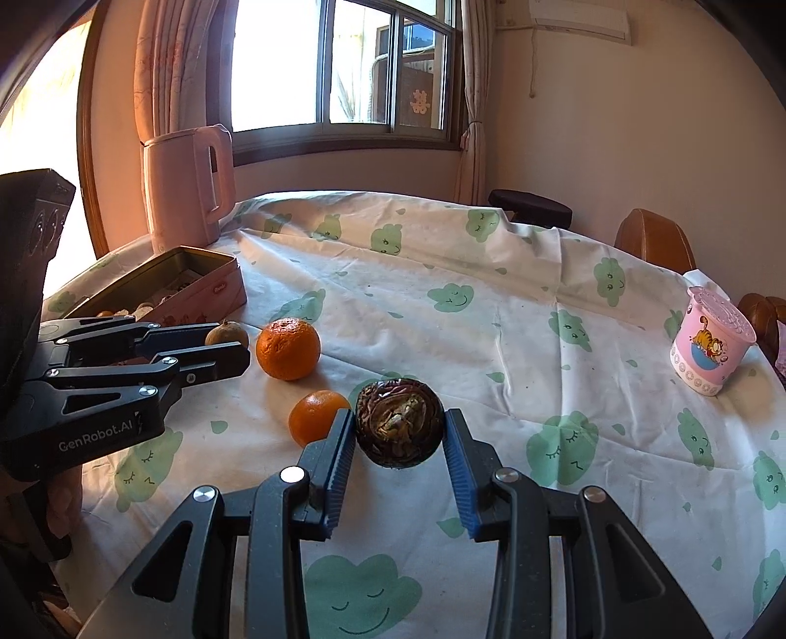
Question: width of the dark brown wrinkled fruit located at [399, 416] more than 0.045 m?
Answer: no

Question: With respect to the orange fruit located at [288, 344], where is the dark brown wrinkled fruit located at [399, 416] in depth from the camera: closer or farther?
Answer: closer

